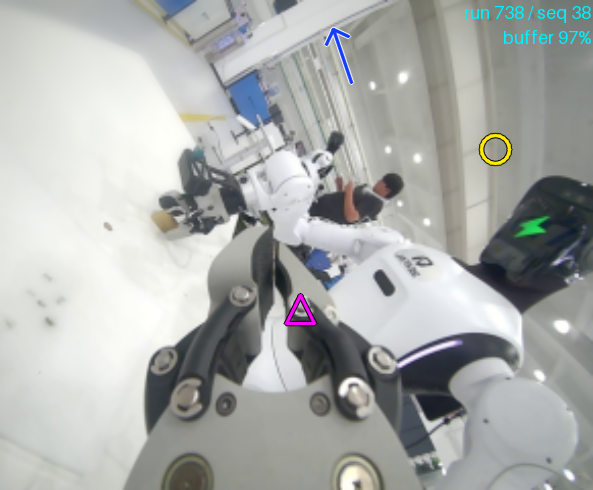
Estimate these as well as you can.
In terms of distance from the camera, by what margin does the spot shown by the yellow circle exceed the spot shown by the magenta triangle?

10.0 feet

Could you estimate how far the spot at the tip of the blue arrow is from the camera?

13.2 feet

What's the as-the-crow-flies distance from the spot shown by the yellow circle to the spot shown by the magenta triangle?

15.5 feet

